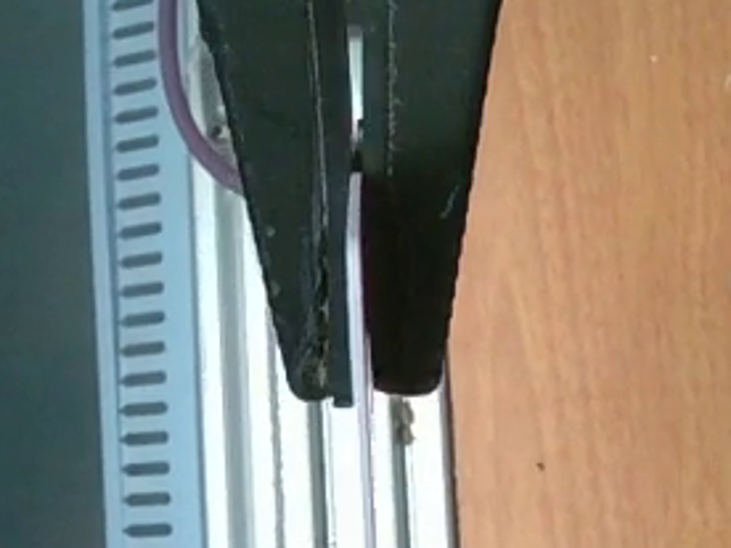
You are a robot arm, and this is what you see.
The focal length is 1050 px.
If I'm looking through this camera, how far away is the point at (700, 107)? approx. 0.336 meters
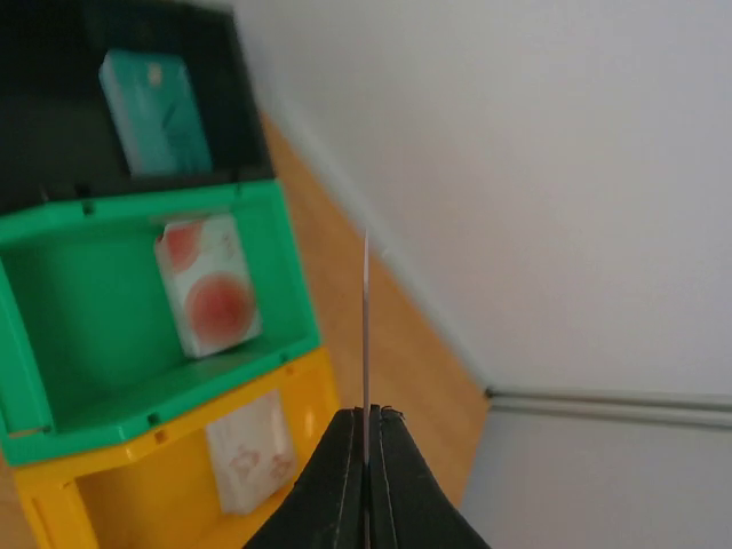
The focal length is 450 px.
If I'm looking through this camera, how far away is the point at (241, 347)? approx. 0.335 meters
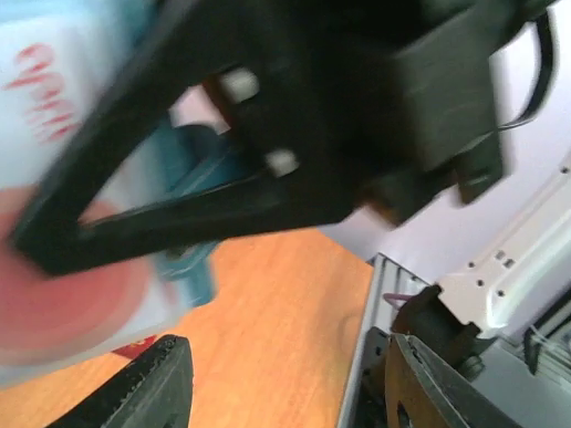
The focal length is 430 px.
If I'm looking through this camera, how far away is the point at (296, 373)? approx. 0.452 meters
